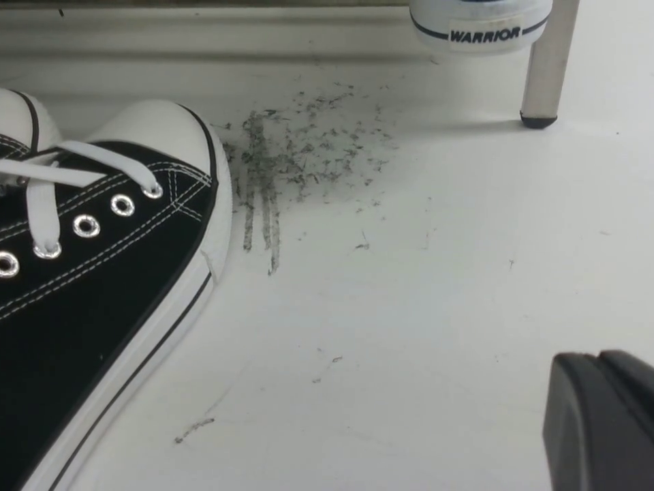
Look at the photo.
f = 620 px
Q: Please give distance of the surface at 131,226 from the surface at 428,208. [mm]
A: 157 millimetres
Q: Can you tell how much farther the camera is from the surface at 443,101 than from the surface at 428,208 in mm?
A: 76 millimetres
Q: what is distance of the surface at 131,226 to the camera
[mm]
A: 248 millimetres
Q: depth of the surface at 354,196
[mm]
A: 343 millimetres
Q: Which is nearer to the camera, would you say: the surface at 651,199 or the surface at 54,77?
A: the surface at 651,199
Q: distance from camera to the surface at 231,249 in mm?
A: 319 millimetres
